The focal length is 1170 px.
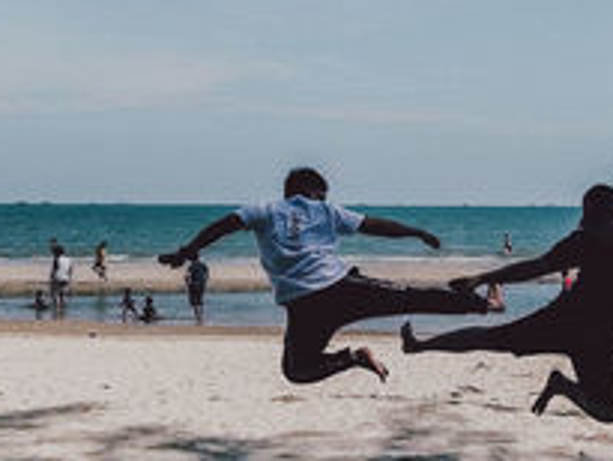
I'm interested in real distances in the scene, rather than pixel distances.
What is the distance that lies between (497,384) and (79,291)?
2849 cm

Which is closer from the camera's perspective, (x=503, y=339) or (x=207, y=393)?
(x=503, y=339)

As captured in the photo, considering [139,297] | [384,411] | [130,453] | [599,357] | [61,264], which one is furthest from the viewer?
[139,297]

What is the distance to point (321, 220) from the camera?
7273 mm

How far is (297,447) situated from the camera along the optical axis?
1068cm

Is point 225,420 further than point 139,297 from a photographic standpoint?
No

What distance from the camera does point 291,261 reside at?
23.6 ft

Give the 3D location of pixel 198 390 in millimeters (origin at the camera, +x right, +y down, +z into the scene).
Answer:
(-1294, 1972, 14680)

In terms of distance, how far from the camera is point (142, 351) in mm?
19565

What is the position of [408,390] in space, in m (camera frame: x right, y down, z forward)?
(1.26, 1.98, 14.43)

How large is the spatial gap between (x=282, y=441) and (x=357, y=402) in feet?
8.33

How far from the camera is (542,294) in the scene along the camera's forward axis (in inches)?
1582

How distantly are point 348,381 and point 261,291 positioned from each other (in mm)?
26743

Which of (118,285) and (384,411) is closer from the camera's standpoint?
(384,411)

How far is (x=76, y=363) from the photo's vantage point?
17706mm

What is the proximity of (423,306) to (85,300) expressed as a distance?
3268 centimetres

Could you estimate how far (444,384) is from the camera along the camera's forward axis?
1494cm

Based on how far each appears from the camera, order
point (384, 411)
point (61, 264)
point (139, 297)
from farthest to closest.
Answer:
1. point (139, 297)
2. point (61, 264)
3. point (384, 411)

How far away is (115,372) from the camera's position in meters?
16.5

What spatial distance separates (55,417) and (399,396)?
12.8 ft

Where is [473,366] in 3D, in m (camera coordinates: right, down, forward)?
(2.44, 1.99, 16.90)

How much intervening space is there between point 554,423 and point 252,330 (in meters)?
14.9

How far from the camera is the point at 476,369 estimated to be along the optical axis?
54.3ft
